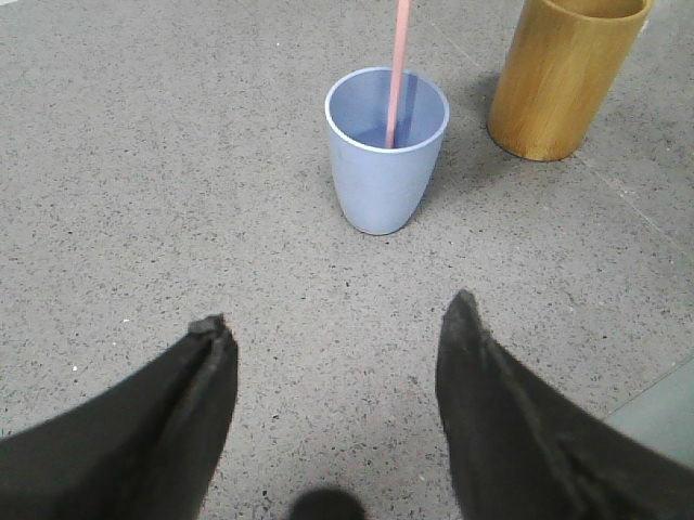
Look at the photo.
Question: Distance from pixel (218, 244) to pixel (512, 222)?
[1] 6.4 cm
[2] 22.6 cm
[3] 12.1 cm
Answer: 2

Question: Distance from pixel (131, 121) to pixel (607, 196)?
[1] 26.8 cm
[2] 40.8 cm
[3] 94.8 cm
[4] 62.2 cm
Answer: 2

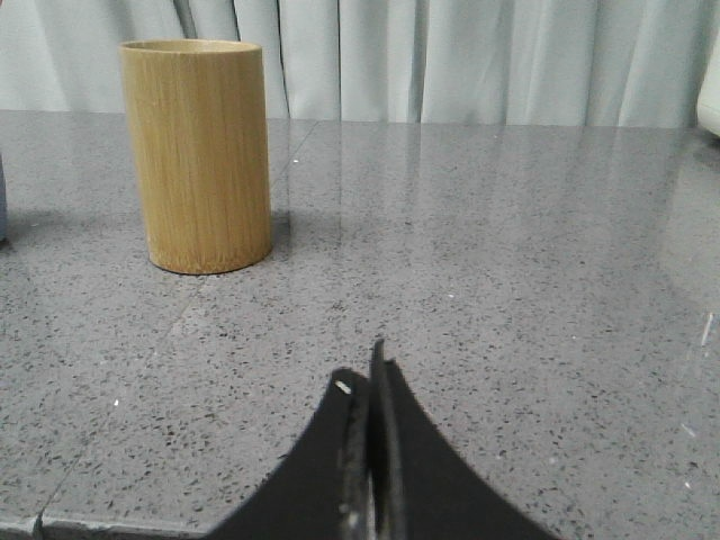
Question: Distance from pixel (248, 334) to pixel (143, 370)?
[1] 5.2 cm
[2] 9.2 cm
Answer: 1

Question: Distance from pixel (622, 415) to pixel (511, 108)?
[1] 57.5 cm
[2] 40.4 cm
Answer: 1

